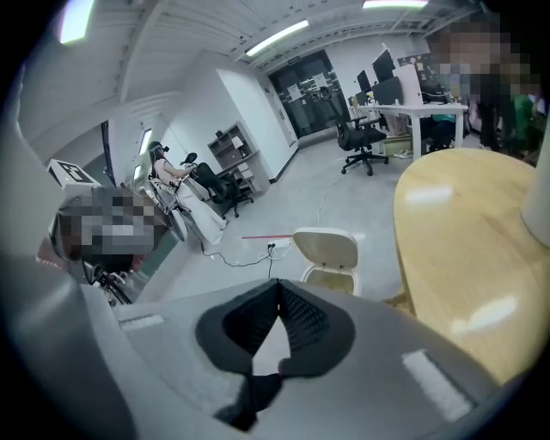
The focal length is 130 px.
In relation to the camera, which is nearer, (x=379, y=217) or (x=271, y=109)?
(x=379, y=217)

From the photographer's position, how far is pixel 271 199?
6.636 feet

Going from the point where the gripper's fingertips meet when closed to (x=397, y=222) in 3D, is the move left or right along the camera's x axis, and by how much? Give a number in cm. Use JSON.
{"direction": "right", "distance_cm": 16.9}

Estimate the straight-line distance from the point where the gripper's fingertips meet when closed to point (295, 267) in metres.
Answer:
0.935

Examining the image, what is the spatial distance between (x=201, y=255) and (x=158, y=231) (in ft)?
7.479

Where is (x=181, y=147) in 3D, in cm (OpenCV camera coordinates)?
(-244.0, -172.7, 260.2)

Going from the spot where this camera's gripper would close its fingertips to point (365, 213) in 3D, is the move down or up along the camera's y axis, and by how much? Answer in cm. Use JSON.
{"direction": "up", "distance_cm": 7.3}

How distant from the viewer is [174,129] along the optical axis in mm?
2300

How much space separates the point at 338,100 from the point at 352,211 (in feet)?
13.169

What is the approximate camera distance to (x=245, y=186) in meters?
2.753

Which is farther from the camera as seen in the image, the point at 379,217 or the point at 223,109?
the point at 223,109

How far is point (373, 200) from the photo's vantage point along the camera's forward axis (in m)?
1.084

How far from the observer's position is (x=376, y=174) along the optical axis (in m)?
1.343

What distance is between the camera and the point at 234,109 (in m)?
1.776

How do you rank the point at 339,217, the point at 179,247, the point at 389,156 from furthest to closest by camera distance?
1. the point at 179,247
2. the point at 389,156
3. the point at 339,217

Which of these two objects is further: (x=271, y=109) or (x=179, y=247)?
(x=271, y=109)

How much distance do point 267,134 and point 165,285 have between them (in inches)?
130.64

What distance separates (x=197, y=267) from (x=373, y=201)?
7.271 feet

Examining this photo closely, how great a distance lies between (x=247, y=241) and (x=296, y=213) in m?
0.661

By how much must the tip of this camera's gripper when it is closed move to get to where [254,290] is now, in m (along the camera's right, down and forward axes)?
(-0.010, 0.001, -0.022)

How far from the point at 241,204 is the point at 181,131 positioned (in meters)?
2.324

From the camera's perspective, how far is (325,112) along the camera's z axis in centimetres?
328.1

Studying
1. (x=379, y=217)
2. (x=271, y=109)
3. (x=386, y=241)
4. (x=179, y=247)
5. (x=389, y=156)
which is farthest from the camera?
(x=271, y=109)

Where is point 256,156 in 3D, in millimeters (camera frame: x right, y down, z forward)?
(-399, -1070, 2215)

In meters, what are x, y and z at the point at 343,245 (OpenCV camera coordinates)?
(0.164, 0.075, 0.305)

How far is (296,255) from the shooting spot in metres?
1.045

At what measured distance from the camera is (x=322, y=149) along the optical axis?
3.005 meters
